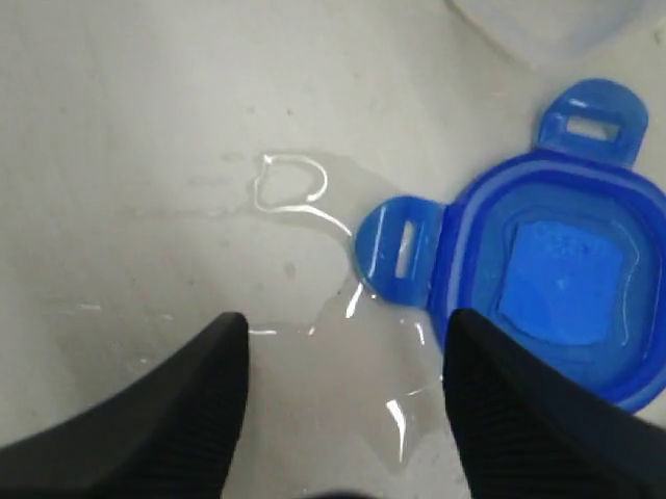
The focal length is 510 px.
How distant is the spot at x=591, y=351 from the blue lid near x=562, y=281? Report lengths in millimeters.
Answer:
22 millimeters.
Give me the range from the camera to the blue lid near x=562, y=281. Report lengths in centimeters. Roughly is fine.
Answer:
16 centimeters.
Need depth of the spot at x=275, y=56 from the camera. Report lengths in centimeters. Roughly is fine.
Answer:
16 centimeters.
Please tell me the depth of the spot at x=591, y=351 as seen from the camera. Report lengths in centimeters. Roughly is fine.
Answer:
16 centimeters.
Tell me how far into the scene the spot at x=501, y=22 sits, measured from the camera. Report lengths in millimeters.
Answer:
169 millimeters.
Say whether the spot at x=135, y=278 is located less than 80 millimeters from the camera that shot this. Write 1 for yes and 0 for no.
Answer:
0
